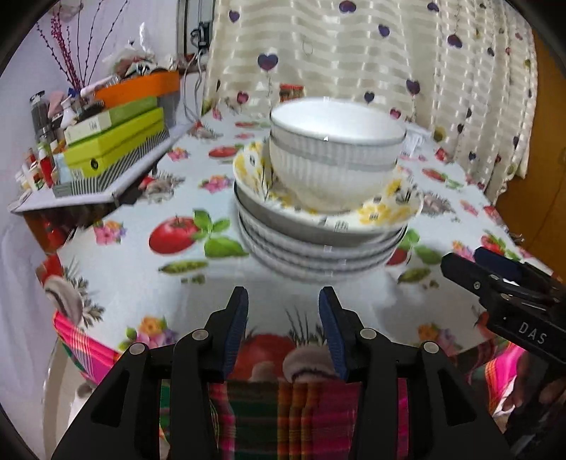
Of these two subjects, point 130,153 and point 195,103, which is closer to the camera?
point 130,153

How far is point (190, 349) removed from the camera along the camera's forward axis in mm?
69

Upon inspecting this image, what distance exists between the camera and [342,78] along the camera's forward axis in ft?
1.828

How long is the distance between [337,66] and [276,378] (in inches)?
30.95

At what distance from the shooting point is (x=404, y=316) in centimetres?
16.9

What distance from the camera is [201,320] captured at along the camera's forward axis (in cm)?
16.4

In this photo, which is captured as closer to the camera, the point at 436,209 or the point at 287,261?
the point at 287,261

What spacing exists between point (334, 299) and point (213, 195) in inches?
9.96

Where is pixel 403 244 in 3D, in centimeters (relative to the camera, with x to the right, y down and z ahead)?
(15.1, 0.9, 23.9)

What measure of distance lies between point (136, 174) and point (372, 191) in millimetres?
464

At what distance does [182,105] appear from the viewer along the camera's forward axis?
634 millimetres

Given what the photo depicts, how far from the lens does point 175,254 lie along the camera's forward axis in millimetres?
216

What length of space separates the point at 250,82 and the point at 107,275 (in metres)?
0.683

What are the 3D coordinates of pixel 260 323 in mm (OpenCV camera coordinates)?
(-17, 70, 166)

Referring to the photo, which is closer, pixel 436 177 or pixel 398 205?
pixel 398 205

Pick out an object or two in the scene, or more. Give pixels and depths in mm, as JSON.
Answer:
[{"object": "white ribbed bowl", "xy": [336, 155], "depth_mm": 132}, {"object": "yellow-flowered plate", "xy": [386, 209], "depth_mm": 200}]

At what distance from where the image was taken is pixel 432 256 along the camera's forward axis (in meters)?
0.225

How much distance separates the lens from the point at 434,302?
0.579ft
